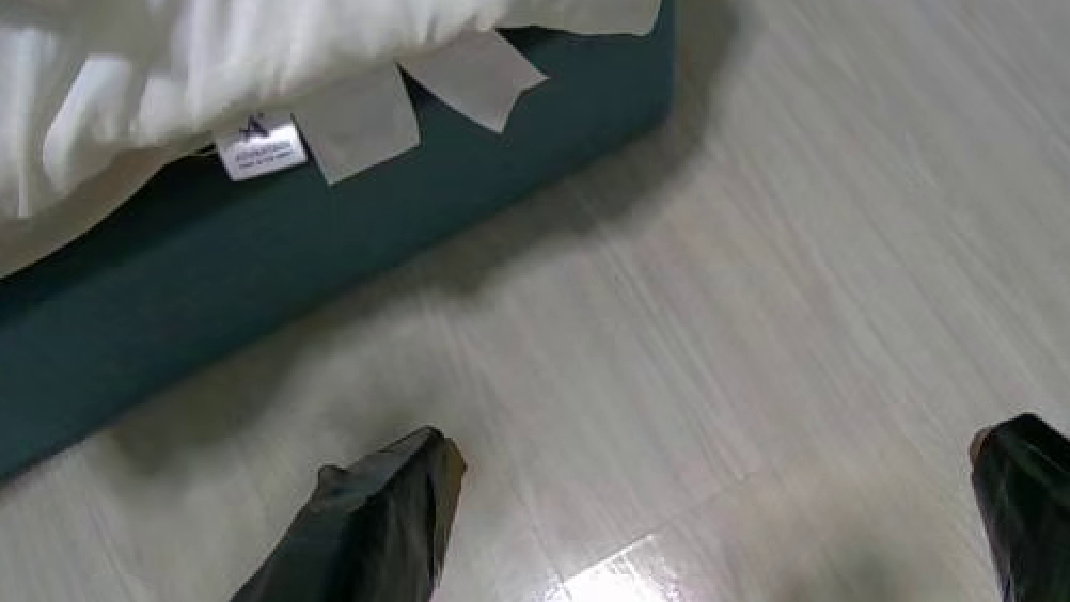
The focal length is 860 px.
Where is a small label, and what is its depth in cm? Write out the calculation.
Location: (263, 146)
Edges: (220, 158), (297, 133)
Size in the image = sqrt((297 - 220)**2 + (158 - 133)**2) = 81 px
True size ~ 3.9 cm
Distance = focal length * true size / size in the image = 860 * 3.9 / 81 = 41.4 cm
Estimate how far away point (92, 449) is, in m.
0.701
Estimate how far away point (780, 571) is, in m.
0.659
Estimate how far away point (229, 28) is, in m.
0.365
